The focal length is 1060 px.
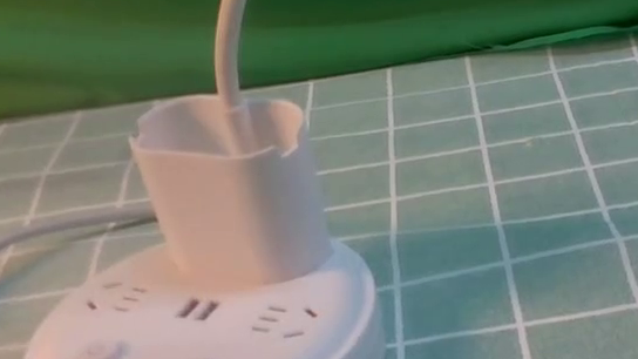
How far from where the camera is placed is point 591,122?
0.537m

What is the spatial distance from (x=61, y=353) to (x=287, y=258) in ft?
0.292

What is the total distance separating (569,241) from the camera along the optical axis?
0.449 metres

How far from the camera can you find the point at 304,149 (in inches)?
15.67

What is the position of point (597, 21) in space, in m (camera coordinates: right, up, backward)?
(0.163, 0.093, -0.620)

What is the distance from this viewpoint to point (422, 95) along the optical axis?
60.3 cm

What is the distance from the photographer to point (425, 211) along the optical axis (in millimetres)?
494

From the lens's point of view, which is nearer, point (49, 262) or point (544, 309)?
point (544, 309)

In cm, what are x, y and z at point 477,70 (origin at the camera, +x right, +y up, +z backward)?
(9.2, 6.3, -61.7)

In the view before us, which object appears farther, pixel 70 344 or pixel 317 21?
pixel 317 21

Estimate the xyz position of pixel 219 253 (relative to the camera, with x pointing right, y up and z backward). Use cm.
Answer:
(-3.8, -2.9, -41.3)

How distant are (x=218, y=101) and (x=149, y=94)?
0.261 m

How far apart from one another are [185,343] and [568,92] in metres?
0.281

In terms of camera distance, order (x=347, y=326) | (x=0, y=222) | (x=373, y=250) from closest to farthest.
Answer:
(x=347, y=326) < (x=373, y=250) < (x=0, y=222)

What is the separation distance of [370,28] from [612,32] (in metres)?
0.143

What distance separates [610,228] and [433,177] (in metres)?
0.101

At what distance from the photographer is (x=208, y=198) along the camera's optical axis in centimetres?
40.0

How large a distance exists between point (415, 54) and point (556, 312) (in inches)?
10.50

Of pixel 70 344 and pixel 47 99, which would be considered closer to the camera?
pixel 70 344

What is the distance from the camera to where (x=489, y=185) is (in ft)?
1.646

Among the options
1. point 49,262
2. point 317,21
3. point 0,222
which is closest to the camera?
point 49,262

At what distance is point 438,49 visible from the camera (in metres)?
0.637

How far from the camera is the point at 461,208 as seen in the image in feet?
1.606
